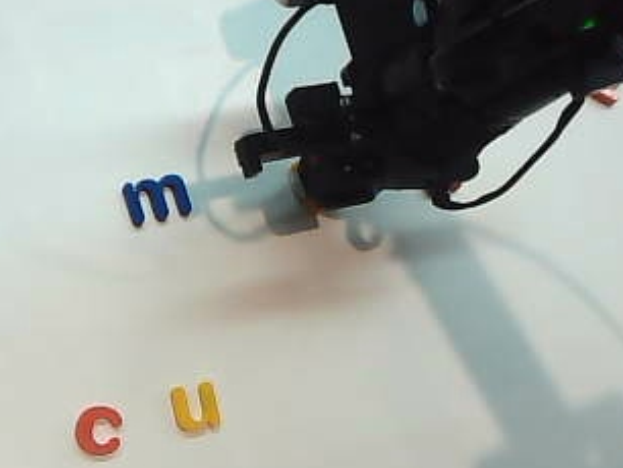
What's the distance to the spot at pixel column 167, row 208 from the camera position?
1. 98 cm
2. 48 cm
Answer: 2
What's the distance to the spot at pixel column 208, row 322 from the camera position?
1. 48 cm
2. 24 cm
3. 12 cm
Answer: 1
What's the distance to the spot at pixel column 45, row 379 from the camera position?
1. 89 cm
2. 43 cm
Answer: 2
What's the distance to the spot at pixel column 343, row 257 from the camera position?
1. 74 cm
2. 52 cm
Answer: 2
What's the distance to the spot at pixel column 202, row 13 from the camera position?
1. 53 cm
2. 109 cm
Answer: 1
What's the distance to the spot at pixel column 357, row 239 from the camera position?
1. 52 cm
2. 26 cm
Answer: 1
